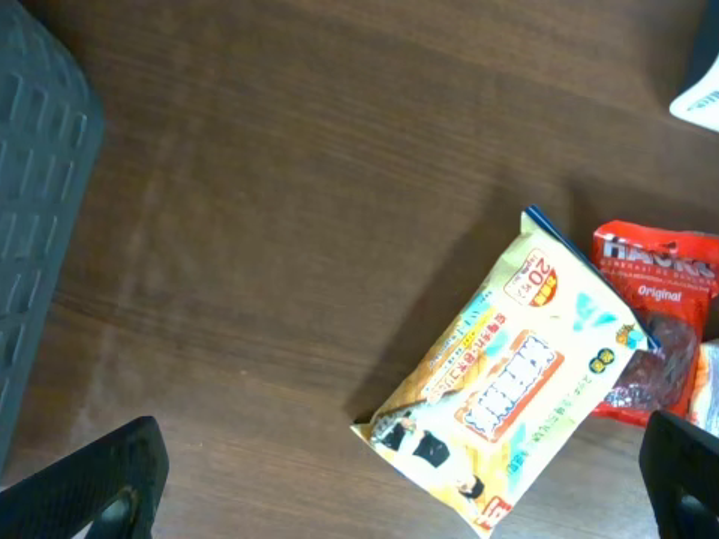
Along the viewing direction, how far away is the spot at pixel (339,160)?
roughly 37.3 cm
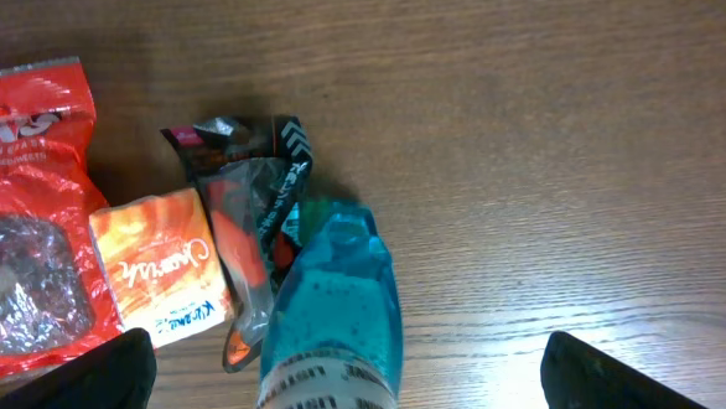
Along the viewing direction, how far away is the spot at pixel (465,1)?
roughly 22.4 cm
